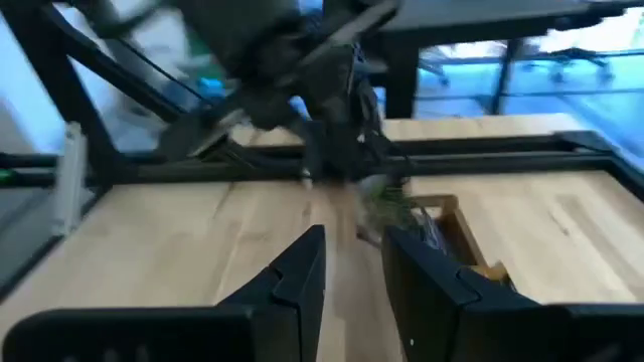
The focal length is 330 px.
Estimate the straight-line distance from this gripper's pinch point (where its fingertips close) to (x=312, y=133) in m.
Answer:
0.119

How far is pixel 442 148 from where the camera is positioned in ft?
1.645

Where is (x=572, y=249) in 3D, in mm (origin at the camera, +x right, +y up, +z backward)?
(265, -73, -351)

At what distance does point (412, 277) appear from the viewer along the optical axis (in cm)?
7.8

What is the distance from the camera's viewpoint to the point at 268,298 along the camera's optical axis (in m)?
0.060

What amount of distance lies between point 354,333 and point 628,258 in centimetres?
29.8

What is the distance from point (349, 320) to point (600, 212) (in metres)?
0.335

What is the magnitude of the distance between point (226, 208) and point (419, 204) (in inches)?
9.98

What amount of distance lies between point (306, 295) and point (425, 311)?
1.06 inches

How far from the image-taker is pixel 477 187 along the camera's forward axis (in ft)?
1.454

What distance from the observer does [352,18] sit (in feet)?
0.659

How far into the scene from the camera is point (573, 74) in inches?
115.96

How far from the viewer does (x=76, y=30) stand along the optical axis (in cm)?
37.4

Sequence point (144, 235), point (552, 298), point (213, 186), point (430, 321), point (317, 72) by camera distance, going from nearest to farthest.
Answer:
point (430, 321)
point (317, 72)
point (552, 298)
point (144, 235)
point (213, 186)

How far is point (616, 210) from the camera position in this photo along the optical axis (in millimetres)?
393

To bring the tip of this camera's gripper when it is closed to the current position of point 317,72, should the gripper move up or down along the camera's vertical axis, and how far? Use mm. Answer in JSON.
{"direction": "up", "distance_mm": 84}

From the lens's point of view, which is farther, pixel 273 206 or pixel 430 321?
pixel 273 206

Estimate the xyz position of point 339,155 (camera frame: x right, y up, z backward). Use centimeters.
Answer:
(0.8, 1.8, -22.1)

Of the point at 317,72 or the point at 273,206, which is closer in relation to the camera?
the point at 317,72

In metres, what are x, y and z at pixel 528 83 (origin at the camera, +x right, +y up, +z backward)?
(1.769, 0.869, -2.856)

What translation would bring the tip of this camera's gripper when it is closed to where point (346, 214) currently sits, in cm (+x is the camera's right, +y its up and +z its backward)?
(1.3, -2.3, -30.7)

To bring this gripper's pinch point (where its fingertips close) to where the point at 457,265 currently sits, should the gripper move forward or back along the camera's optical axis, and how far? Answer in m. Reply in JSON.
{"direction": "back", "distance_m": 0.035}

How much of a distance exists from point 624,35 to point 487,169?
141.17 inches

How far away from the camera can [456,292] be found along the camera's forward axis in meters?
0.063

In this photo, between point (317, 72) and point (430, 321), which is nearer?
point (430, 321)

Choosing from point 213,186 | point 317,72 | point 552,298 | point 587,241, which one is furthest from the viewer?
point 213,186

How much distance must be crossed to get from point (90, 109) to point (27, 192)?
185mm
